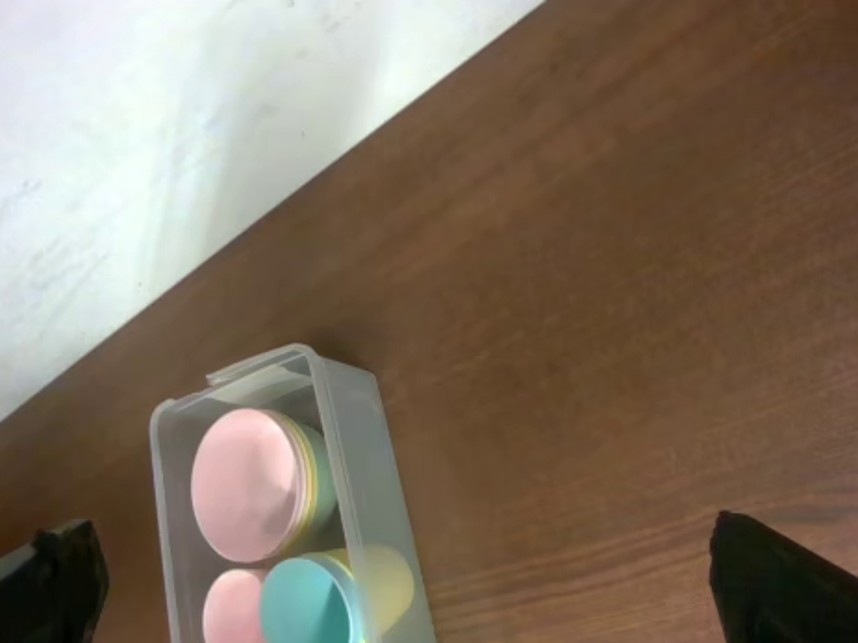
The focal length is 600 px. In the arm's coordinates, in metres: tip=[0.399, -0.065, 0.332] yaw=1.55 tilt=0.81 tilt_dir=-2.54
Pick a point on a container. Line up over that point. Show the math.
Container: pixel (293, 382)
Going straight down, the gripper lands at: (677, 480)
Offset right in the image ≈ -0.281 m
Offset up in the image ≈ 0.072 m
Image right, in the arm's axes = (cos(yaw), sin(yaw)) = (cos(1.55), sin(1.55)) = (0.021, 1.000)
Image up, in the arm's axes = (-sin(yaw), cos(yaw)) = (-1.000, 0.021)
Move = offset right · image right + offset up · image up = -0.281 · (0.021, 1.000) + 0.072 · (-1.000, 0.021) = (-0.078, -0.279) m
New position = tip + move = (0.399, -0.065) + (-0.078, -0.279) = (0.321, -0.344) m
Distance to move = √((-0.078)² + (-0.279)²) = 0.290 m
Lined up before the move (within 0.02 m)? 0.290 ≥ 0.02, so no
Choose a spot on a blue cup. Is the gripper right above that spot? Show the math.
Blue cup: pixel (310, 610)
Going straight down, the gripper lands at: (677, 480)
Offset right in the image ≈ -0.218 m
Offset up in the image ≈ -0.088 m
Image right, in the arm's axes = (cos(yaw), sin(yaw)) = (cos(1.55), sin(1.55)) = (0.021, 1.000)
Image up, in the arm's axes = (-sin(yaw), cos(yaw)) = (-1.000, 0.021)
Move = offset right · image right + offset up · image up = -0.218 · (0.021, 1.000) + (-0.088) · (-1.000, 0.021) = (0.083, -0.220) m
New position = tip + move = (0.399, -0.065) + (0.083, -0.220) = (0.482, -0.285) m
Distance to move = √(0.083² + (-0.220)²) = 0.235 m
Lined up (within 0.02 m)? 0.235 ≥ 0.02, so no
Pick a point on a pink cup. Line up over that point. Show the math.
Pink cup: pixel (232, 623)
Going straight down, the gripper lands at: (677, 480)
Offset right in the image ≈ -0.303 m
Offset up in the image ≈ -0.111 m
Image right, in the arm's axes = (cos(yaw), sin(yaw)) = (cos(1.55), sin(1.55)) = (0.021, 1.000)
Image up, in the arm's axes = (-sin(yaw), cos(yaw)) = (-1.000, 0.021)
Move = offset right · image right + offset up · image up = -0.303 · (0.021, 1.000) + (-0.111) · (-1.000, 0.021) = (0.105, -0.305) m
New position = tip + move = (0.399, -0.065) + (0.105, -0.305) = (0.504, -0.370) m
Distance to move = √(0.105² + (-0.305)²) = 0.323 m
Lined up before the move (within 0.02 m)? 0.323 ≥ 0.02, so no
